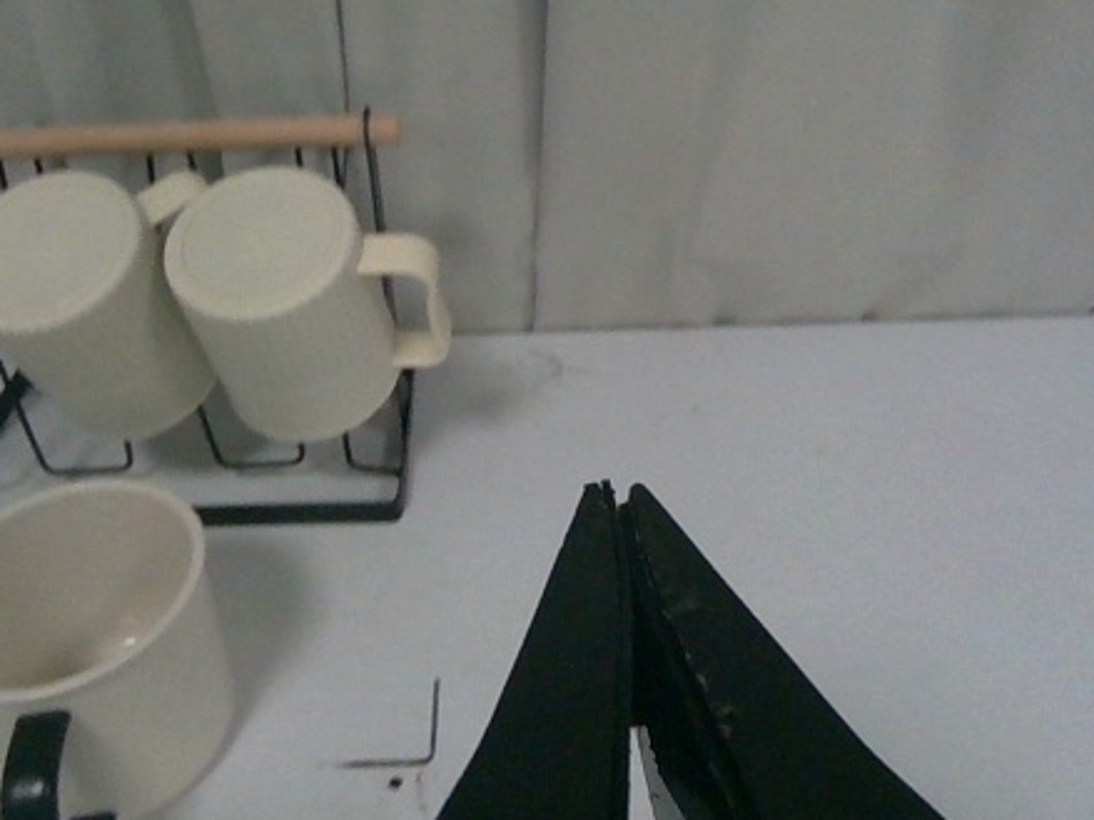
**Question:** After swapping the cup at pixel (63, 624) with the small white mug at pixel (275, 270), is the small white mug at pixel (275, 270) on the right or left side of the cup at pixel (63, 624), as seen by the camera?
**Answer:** left

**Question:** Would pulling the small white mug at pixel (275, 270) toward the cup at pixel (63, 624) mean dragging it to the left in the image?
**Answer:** yes

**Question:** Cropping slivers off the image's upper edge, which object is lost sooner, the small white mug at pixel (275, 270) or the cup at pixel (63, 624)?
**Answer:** the small white mug

